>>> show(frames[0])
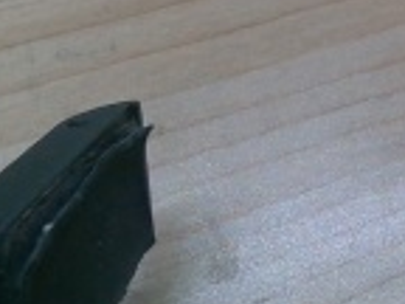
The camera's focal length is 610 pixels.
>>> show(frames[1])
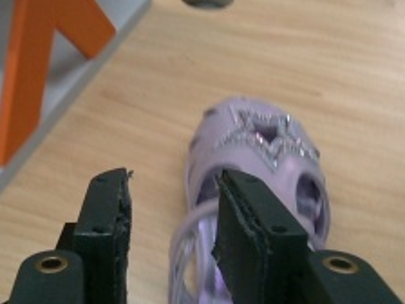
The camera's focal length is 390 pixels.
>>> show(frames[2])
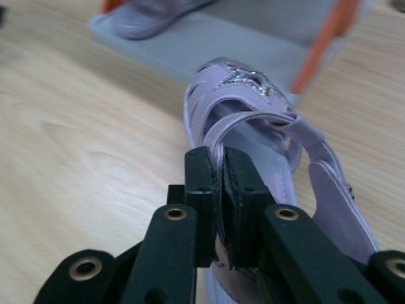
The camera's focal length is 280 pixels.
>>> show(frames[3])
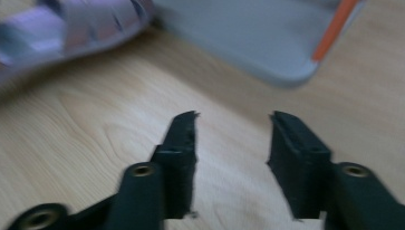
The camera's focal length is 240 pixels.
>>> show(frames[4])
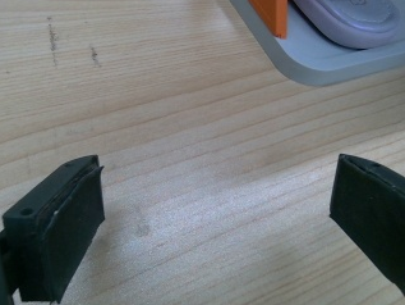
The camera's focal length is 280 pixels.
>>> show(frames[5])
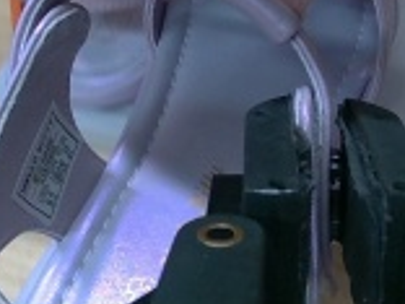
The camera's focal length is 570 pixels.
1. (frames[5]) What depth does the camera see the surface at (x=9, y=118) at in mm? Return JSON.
{"result_mm": 123}
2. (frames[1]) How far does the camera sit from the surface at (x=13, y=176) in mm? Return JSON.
{"result_mm": 212}
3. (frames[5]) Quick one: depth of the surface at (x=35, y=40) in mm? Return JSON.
{"result_mm": 127}
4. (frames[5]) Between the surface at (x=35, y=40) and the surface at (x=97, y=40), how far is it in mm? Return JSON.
{"result_mm": 90}
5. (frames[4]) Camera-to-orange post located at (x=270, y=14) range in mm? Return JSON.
{"result_mm": 159}
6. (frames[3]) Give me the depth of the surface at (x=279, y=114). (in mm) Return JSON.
{"result_mm": 97}
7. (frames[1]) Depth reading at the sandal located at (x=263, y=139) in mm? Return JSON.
{"result_mm": 200}
